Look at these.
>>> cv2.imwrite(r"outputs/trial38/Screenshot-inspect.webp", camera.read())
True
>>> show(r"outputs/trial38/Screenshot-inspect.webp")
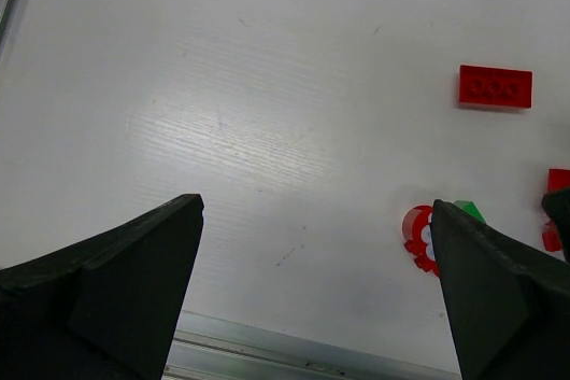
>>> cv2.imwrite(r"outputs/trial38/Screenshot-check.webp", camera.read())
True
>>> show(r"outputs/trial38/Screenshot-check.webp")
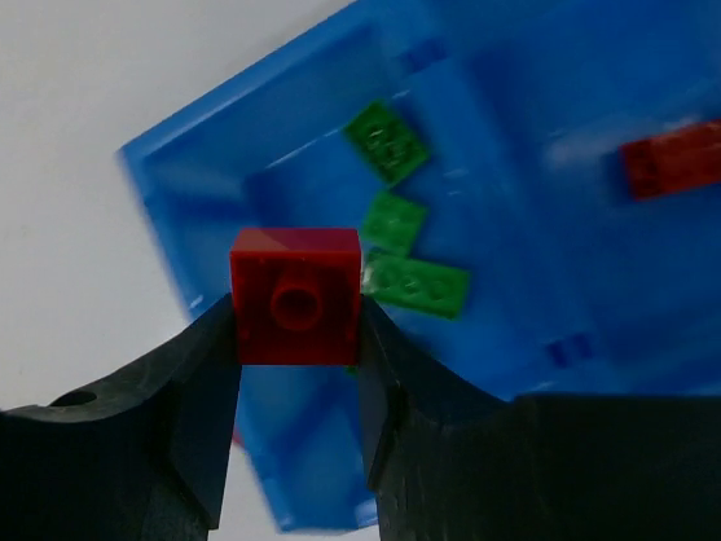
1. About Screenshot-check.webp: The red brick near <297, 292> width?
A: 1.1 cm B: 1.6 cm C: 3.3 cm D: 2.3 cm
C
